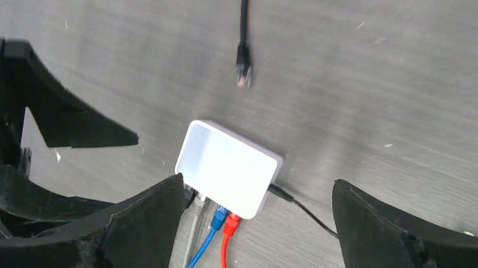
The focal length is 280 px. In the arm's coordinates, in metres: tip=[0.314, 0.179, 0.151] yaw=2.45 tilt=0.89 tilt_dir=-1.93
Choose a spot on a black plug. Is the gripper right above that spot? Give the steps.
Black plug: at (244, 54)
Spot straight below the gripper: (308, 162)
Error right in the image ≈ -0.060 m
Error up in the image ≈ 0.104 m
Image right, in the arm's axes = (cos(yaw), sin(yaw)) = (cos(2.45), sin(2.45)) = (-0.770, 0.638)
Image up, in the arm's axes = (-sin(yaw), cos(yaw)) = (-0.638, -0.770)
Move = error right * image right + error up * image up = -0.060 * (-0.770, 0.638) + 0.104 * (-0.638, -0.770) = (-0.020, -0.118) m
Goal = tip + move = (0.314, 0.179) + (-0.020, -0.118) = (0.294, 0.061) m
Distance to move = sqrt((-0.020)^2 + (-0.118)^2) = 0.120 m
Lined up (within 0.02 m)? 0.120 >= 0.02, so no
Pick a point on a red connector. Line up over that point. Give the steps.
Red connector: at (233, 221)
Spot straight below the gripper: (308, 162)
Error right in the image ≈ -0.077 m
Error up in the image ≈ -0.066 m
Image right, in the arm's axes = (cos(yaw), sin(yaw)) = (cos(2.45), sin(2.45)) = (-0.770, 0.638)
Image up, in the arm's axes = (-sin(yaw), cos(yaw)) = (-0.638, -0.770)
Move = error right * image right + error up * image up = -0.077 * (-0.770, 0.638) + (-0.066) * (-0.638, -0.770) = (0.101, 0.002) m
Goal = tip + move = (0.314, 0.179) + (0.101, 0.002) = (0.415, 0.181) m
Distance to move = sqrt(0.101^2 + 0.002^2) = 0.101 m
Already lined up (within 0.02 m)? 0.101 >= 0.02, so no
